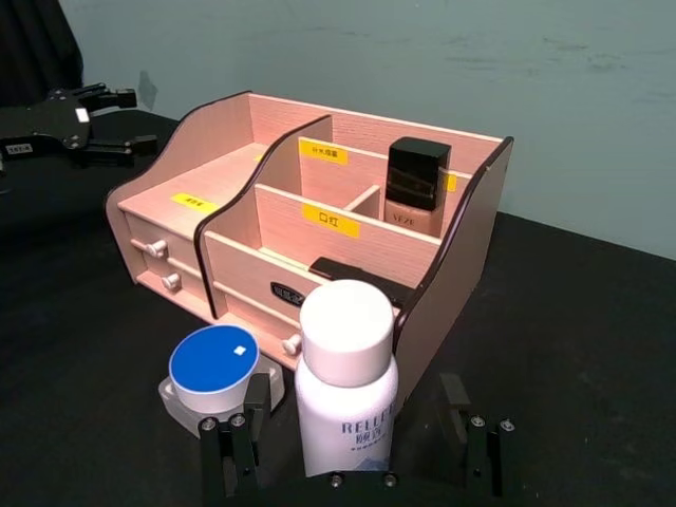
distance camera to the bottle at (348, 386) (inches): 6.2
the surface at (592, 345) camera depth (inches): 12.6
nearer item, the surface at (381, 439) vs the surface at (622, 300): surface at (381, 439)
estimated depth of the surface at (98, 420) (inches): 11.0
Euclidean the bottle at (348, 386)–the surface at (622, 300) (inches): 12.7
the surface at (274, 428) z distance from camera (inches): 10.8
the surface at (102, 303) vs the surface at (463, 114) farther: surface at (463, 114)
